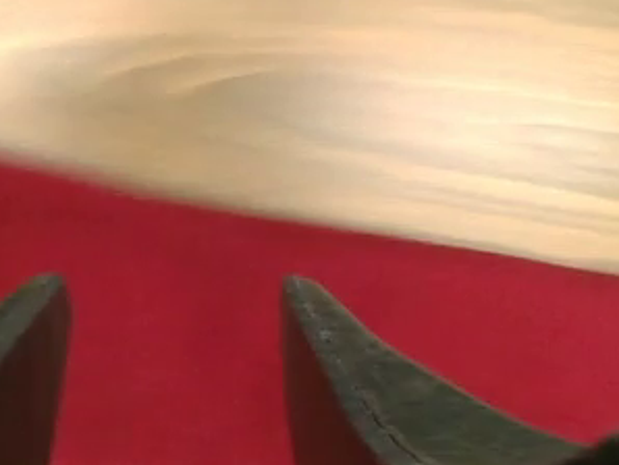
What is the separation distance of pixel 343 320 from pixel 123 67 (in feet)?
0.423

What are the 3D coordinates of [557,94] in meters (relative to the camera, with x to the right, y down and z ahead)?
(0.073, -0.041, 0.251)

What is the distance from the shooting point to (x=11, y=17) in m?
0.211

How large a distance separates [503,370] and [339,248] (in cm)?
6.5

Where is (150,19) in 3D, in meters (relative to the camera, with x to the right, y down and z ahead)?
(-0.044, -0.059, 0.219)

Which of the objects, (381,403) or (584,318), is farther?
(584,318)

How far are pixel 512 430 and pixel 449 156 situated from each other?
0.170 metres

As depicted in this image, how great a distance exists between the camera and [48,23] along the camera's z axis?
0.213 metres

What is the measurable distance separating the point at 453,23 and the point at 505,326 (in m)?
0.092

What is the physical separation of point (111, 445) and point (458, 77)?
5.80 inches

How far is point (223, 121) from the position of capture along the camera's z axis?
0.229 m

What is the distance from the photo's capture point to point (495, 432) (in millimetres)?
81

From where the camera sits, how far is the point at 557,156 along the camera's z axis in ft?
0.834

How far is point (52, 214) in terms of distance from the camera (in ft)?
0.715

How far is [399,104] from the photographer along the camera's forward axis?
240mm

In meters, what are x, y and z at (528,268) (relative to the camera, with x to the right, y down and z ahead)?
(0.065, 0.011, 0.253)

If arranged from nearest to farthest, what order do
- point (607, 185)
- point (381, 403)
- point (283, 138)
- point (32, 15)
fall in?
point (381, 403) < point (32, 15) < point (283, 138) < point (607, 185)

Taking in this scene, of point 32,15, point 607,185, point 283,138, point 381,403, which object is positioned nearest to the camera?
point 381,403

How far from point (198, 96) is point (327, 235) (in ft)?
0.178

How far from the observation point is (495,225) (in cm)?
25.4

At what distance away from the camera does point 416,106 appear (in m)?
0.241

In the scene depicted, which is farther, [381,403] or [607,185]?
[607,185]

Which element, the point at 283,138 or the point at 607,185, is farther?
the point at 607,185
